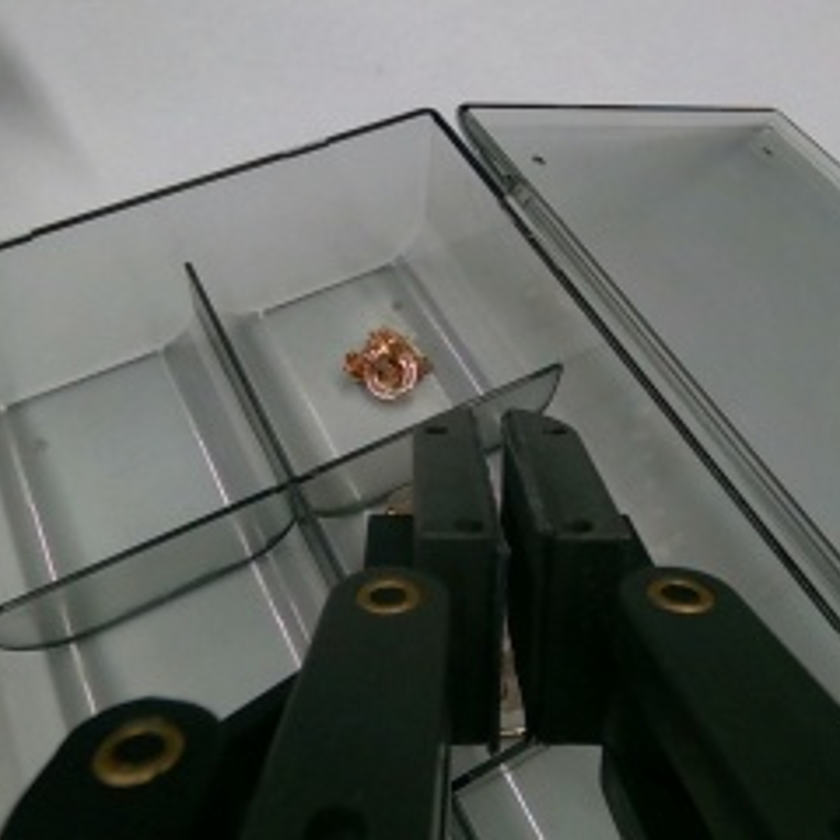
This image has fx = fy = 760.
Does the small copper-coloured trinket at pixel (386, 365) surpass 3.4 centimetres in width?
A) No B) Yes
A)
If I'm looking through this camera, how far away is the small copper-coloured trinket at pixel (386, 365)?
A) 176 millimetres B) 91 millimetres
A)
